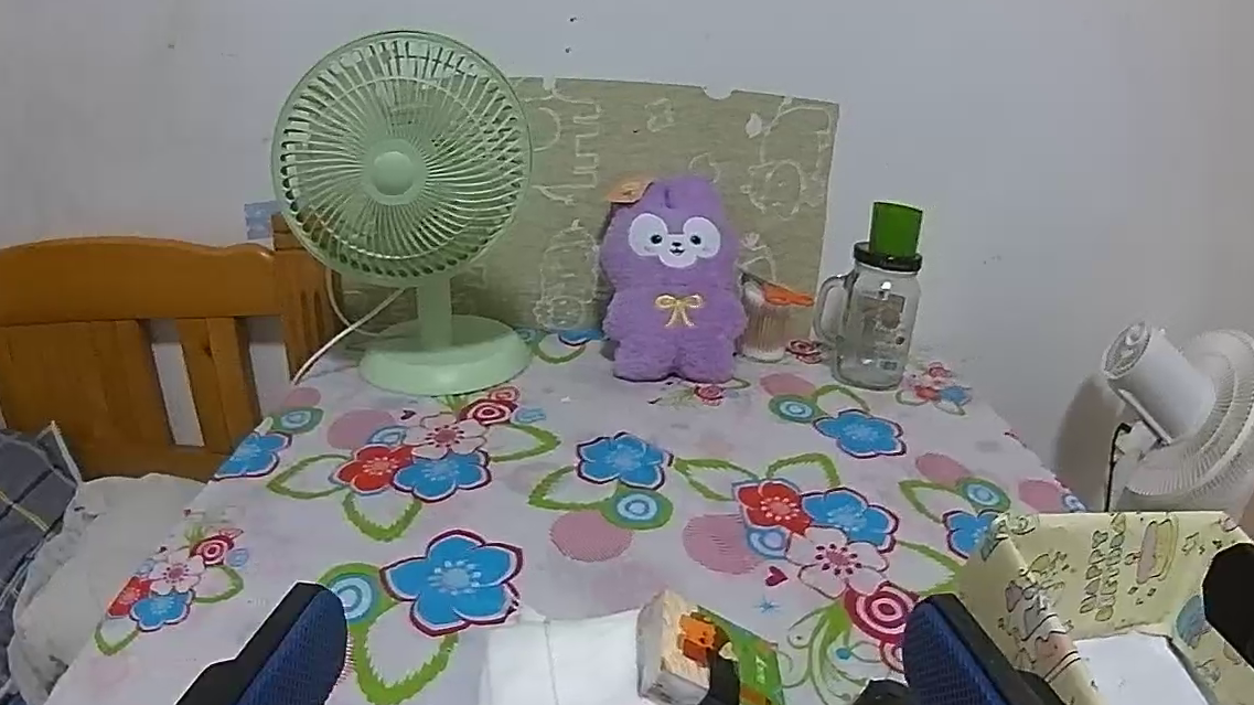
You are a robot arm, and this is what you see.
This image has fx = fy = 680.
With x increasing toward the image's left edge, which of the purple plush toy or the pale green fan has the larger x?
The pale green fan

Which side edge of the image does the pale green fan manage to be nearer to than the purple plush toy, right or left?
Left

